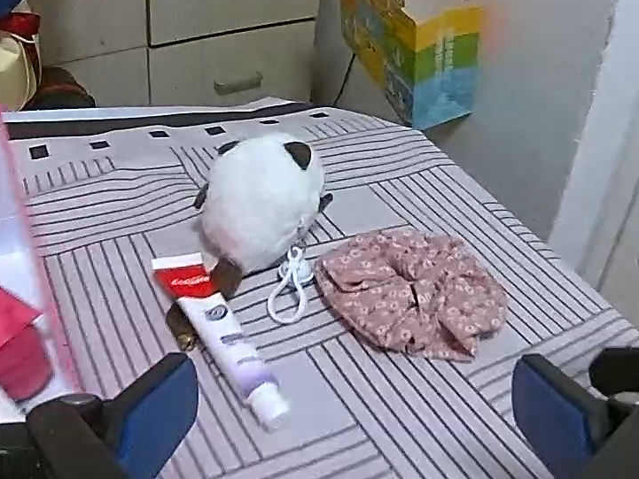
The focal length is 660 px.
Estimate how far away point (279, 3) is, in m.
1.196
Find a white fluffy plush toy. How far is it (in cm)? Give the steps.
Location: (260, 202)
Opposite edges: (217, 253), (299, 141)
Size in pixels = sqrt((299 - 217)^2 + (253 - 141)^2) = 139 px
True size: about 8.4 cm
Distance from the camera = focal length * true size / size in pixels = 660 * 8.4 / 139 = 39.9 cm
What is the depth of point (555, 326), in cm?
41.3
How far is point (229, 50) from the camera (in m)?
1.193
